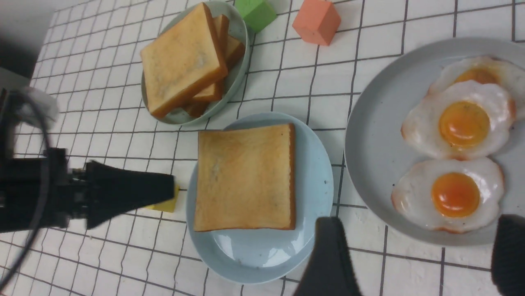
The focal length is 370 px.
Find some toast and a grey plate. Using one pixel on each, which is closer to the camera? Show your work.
Toast: at (247, 156), depth ≈ 42.1 cm
Grey plate: at (380, 157), depth ≈ 36.5 cm
Comparison: 36.5 < 42.1
Closer: grey plate
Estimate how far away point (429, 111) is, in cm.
34.0
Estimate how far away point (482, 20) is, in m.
0.355
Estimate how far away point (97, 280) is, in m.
0.536
